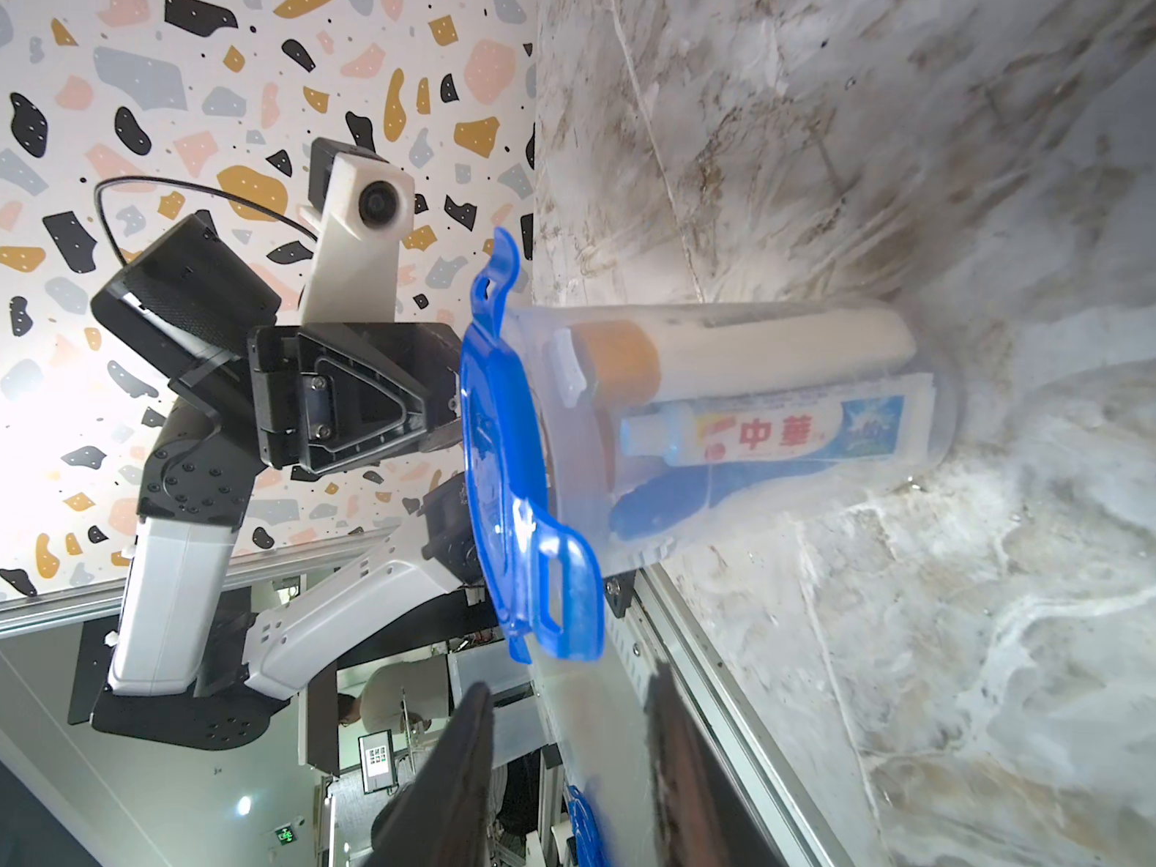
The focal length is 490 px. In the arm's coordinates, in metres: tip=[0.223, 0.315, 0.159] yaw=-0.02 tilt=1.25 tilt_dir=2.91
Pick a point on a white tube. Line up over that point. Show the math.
White tube: pixel (764, 433)
Spot straight below the gripper: (1055, 574)
Error right in the picture ≈ -0.042 m
Error up in the picture ≈ 0.034 m
Picture right, in the arm's axes = (cos(yaw), sin(yaw)) = (cos(-0.02), sin(-0.02)) = (1.000, -0.020)
Picture up, in the arm's axes = (-sin(yaw), cos(yaw)) = (0.020, 1.000)
Move = error right * picture right + error up * picture up = -0.042 * (1.000, -0.020) + 0.034 * (0.020, 1.000) = (-0.041, 0.035) m
New position = tip + move = (0.223, 0.315) + (-0.041, 0.035) = (0.182, 0.350) m
Length of the move = sqrt((-0.041)^2 + 0.035^2) = 0.054 m
Lined up before moving (within 0.02 m)? 0.054 >= 0.02, so no
